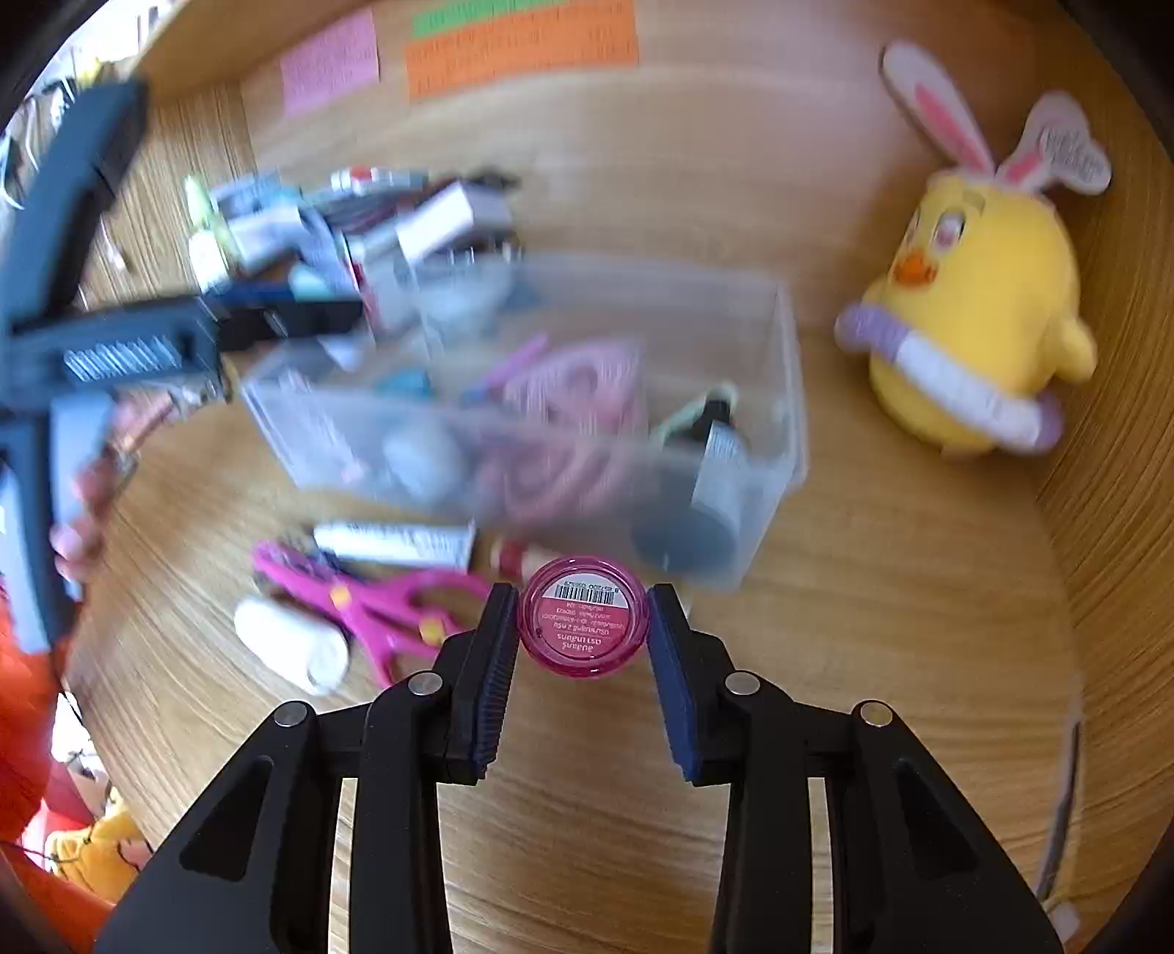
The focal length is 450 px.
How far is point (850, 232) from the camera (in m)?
0.26
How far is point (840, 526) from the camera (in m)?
0.19
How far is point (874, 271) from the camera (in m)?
0.27
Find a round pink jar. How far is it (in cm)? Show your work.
Location: (584, 615)
Edges: (583, 556), (583, 678)
Size in the image = 678 - 556 = 122 px
Real size ≈ 3.2 cm
Distance = focal length * real size / size in the image = 450 * 3.2 / 122 = 11.8 cm
